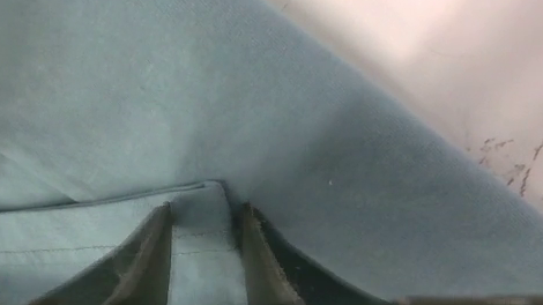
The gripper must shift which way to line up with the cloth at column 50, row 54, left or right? left
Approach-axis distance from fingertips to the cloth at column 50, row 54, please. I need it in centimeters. 4.5
